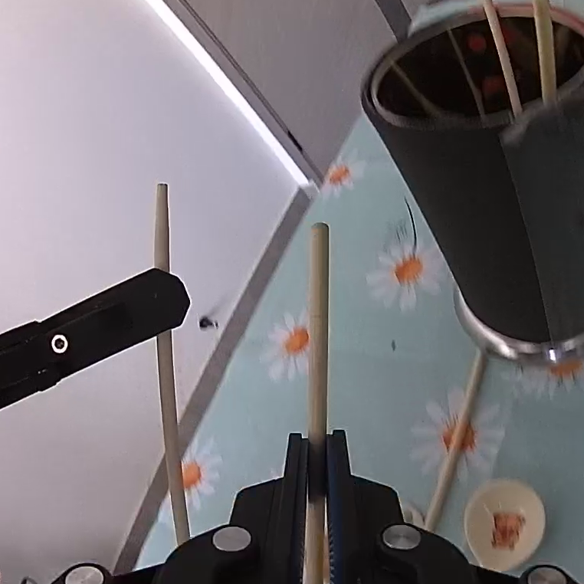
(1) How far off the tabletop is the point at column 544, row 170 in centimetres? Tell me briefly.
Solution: Its height is 13.7 cm.
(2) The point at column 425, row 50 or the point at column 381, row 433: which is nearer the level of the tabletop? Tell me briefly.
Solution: It's the point at column 381, row 433.
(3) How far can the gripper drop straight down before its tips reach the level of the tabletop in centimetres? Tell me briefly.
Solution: The tips are 14.3 cm up.
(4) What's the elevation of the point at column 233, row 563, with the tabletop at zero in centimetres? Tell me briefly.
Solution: It's 18.9 cm up.
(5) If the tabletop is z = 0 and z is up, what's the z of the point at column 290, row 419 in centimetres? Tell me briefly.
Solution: It's 0.0 cm up.
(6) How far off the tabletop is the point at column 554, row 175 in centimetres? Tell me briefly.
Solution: It's 13.3 cm up.
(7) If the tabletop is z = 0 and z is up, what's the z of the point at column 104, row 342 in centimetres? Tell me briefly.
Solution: Its height is 19.1 cm.
